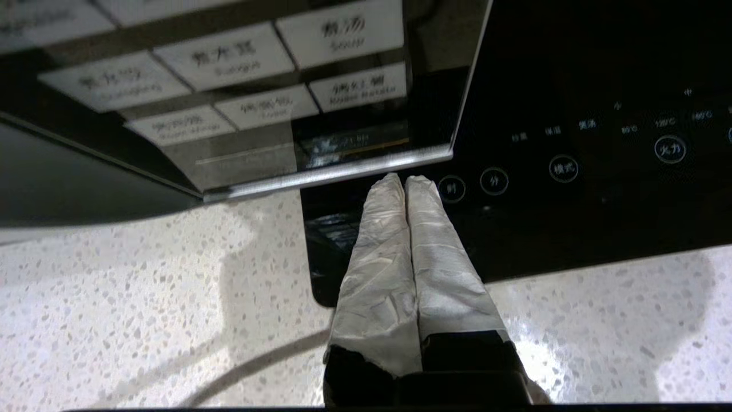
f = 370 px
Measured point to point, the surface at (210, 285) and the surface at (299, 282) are 45mm apart.
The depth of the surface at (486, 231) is 165mm.
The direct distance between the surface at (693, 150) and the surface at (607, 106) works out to 39mm.
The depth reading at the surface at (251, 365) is 171mm.
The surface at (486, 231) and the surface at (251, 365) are 122mm apart.
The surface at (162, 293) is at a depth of 183mm.
